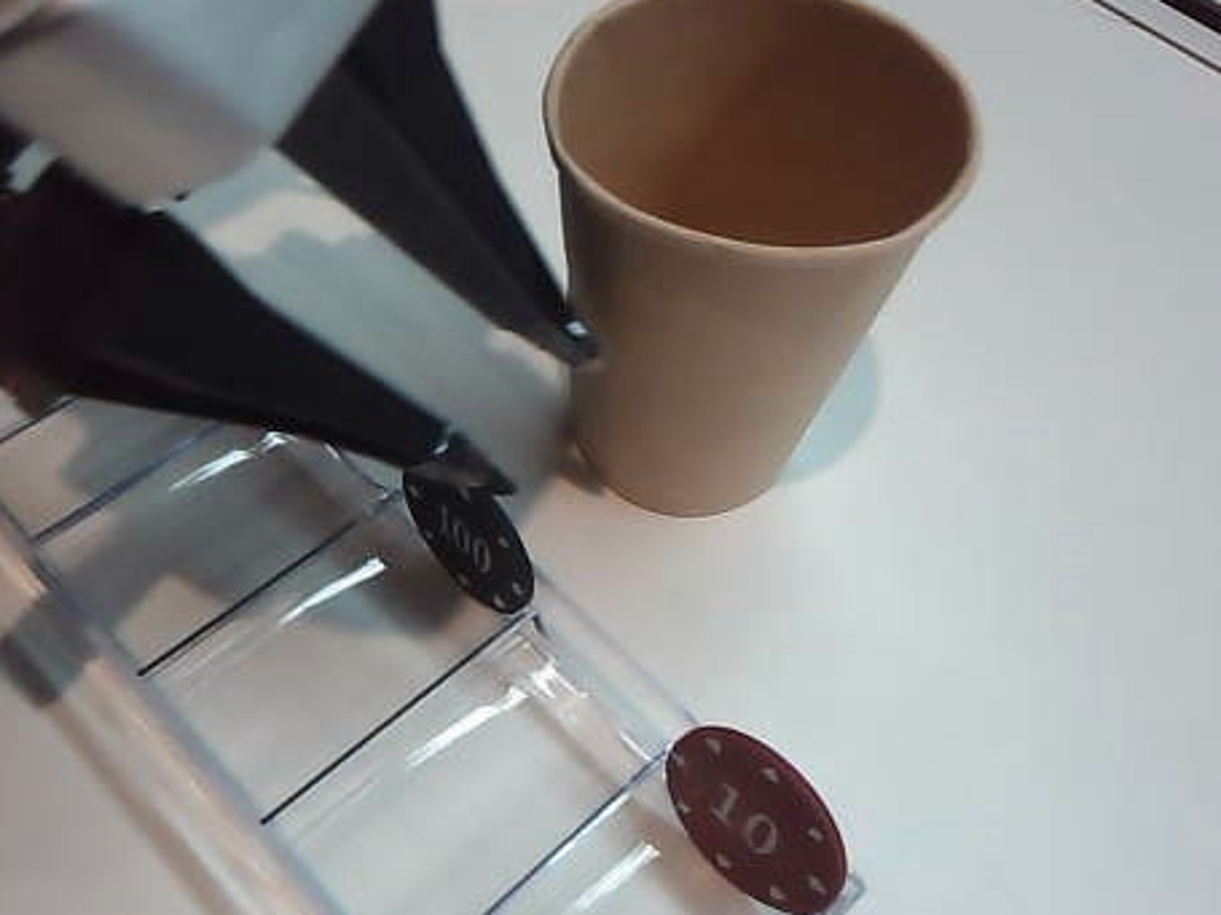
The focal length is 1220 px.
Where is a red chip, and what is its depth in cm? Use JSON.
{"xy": [755, 817], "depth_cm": 21.8}
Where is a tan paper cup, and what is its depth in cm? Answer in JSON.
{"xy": [763, 143], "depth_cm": 25.8}
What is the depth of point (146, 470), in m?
0.281
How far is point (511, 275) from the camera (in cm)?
21.3
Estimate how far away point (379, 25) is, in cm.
19.0
